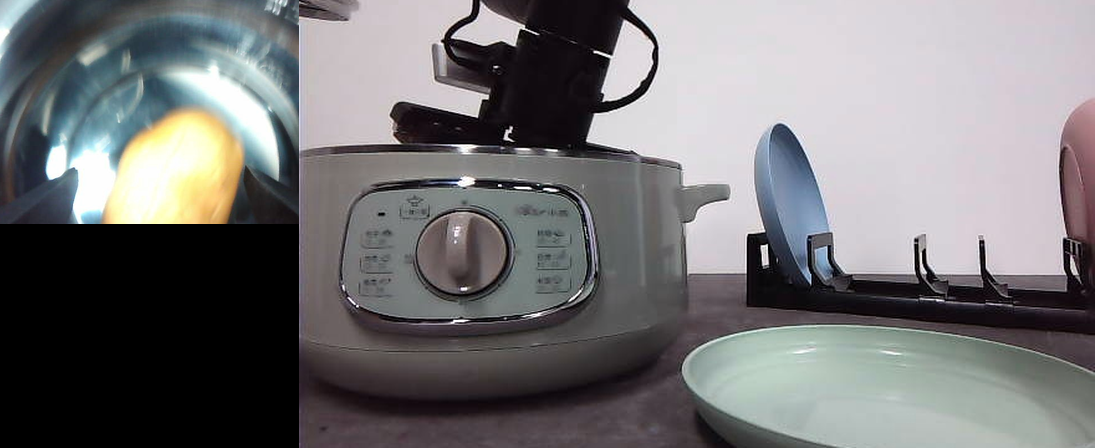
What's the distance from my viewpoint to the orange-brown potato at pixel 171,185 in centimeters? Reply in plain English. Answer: In this image, the depth of the orange-brown potato at pixel 171,185 is roughly 8.3 cm.
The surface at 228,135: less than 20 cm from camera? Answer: yep
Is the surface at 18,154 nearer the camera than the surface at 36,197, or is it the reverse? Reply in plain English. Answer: Depth-wise, of the surface at 18,154 and the surface at 36,197, the nearer is the surface at 36,197.
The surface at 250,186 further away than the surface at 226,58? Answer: nope
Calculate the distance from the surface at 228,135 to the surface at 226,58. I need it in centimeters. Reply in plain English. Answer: The Euclidean distance from the surface at 228,135 to the surface at 226,58 measures 7.3 cm.
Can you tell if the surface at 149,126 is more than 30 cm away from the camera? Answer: nope
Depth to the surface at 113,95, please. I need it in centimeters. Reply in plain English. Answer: From where the picture was taken, the surface at 113,95 is about 16.2 cm away.
